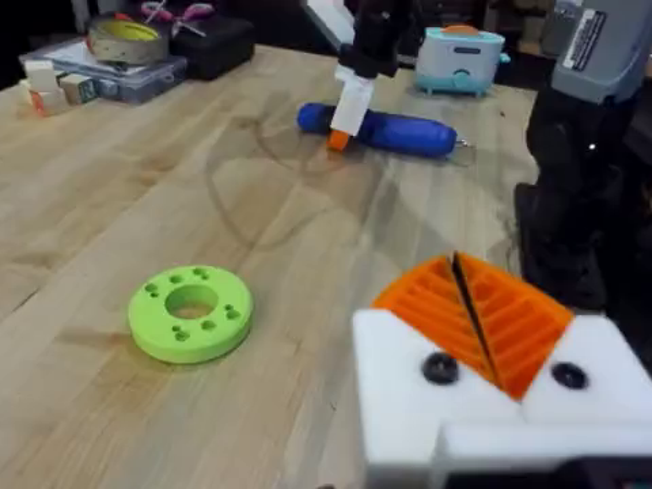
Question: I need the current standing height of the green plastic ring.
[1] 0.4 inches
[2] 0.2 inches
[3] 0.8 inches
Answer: 3

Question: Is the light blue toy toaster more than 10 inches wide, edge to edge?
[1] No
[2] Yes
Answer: 1

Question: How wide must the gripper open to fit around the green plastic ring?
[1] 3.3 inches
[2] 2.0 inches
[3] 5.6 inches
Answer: 1

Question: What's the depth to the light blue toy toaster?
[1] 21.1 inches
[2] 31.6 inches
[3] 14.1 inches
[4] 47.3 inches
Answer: 2

